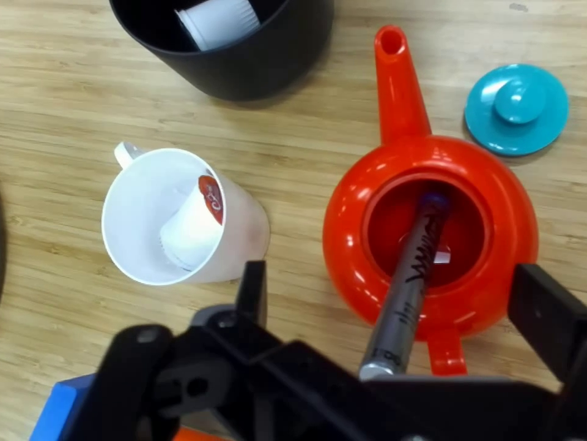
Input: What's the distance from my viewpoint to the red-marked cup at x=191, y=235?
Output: 26.3cm
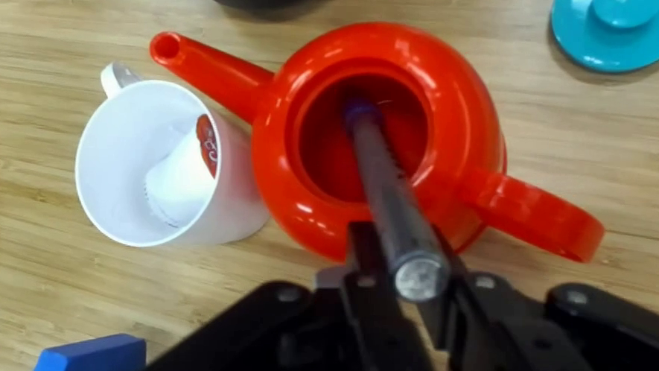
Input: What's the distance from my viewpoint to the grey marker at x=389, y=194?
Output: 16.6cm
